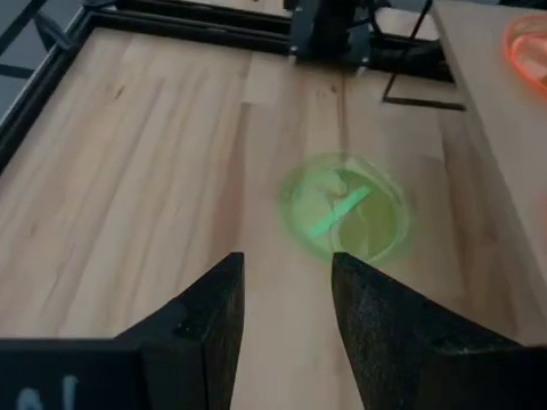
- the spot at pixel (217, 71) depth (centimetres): 54.2
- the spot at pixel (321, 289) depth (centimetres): 37.9
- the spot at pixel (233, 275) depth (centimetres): 8.6
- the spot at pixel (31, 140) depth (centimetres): 43.3
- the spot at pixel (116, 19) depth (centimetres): 56.1
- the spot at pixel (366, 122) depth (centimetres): 52.0
